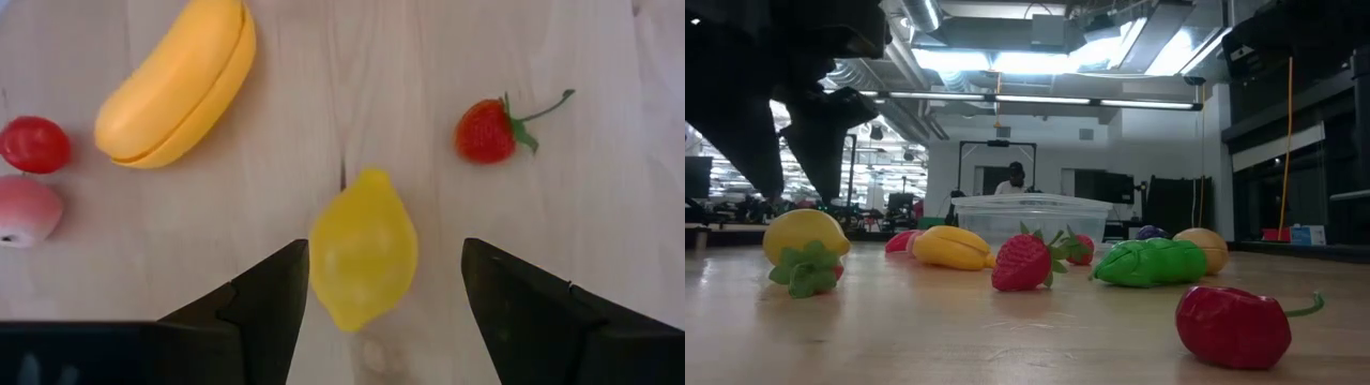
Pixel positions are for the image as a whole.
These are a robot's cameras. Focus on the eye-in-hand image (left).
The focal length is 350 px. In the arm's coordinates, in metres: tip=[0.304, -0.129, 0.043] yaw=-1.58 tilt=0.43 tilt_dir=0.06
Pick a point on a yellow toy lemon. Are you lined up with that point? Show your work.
Yellow toy lemon: at (362, 248)
Where the gripper would land: (376, 254)
Error right in the picture ≈ -0.005 m
Error up in the picture ≈ 0.002 m
Picture right, in the arm's axes = (cos(yaw), sin(yaw)) = (cos(-1.58), sin(-1.58)) = (-0.009, -1.000)
Picture up, in the arm's axes = (-sin(yaw), cos(yaw)) = (1.000, -0.009)
Move = error right × picture right + error up × picture up = -0.005 × (-0.009, -1.000) + 0.002 × (1.000, -0.009) = (0.002, 0.005) m
New position = tip + move = (0.304, -0.129) + (0.002, 0.005) = (0.306, -0.124) m
Length of the move = √(0.002² + 0.005²) = 0.005 m
Lined up (within 0.02 m)? 0.005 < 0.02, so yes
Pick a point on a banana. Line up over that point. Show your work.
Banana: at (176, 81)
Where the gripper would land: (376, 254)
Error right in the picture ≈ -0.076 m
Error up in the picture ≈ 0.065 m
Picture right, in the arm's axes = (cos(yaw), sin(yaw)) = (cos(-1.58), sin(-1.58)) = (-0.009, -1.000)
Picture up, in the arm's axes = (-sin(yaw), cos(yaw)) = (1.000, -0.009)
Move = error right × picture right + error up × picture up = -0.076 × (-0.009, -1.000) + 0.065 × (1.000, -0.009) = (0.066, 0.075) m
New position = tip + move = (0.304, -0.129) + (0.066, 0.075) = (0.370, -0.054) m
Length of the move = √(0.066² + 0.075²) = 0.100 m
Lined up before moving (within 0.02 m)? 0.100 ≥ 0.02, so no
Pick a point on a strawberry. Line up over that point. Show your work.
Strawberry: at (487, 131)
Where the gripper would land: (376, 254)
Error right in the picture ≈ 0.046 m
Error up in the picture ≈ 0.047 m
Picture right, in the arm's axes = (cos(yaw), sin(yaw)) = (cos(-1.58), sin(-1.58)) = (-0.009, -1.000)
Picture up, in the arm's axes = (-sin(yaw), cos(yaw)) = (1.000, -0.009)
Move = error right × picture right + error up × picture up = 0.046 × (-0.009, -1.000) + 0.047 × (1.000, -0.009) = (0.047, -0.046) m
New position = tip + move = (0.304, -0.129) + (0.047, -0.046) = (0.351, -0.175) m
Length of the move = √(0.047² + (-0.046)²) = 0.066 m
Lined up before moving (within 0.02 m)? 0.066 ≥ 0.02, so no
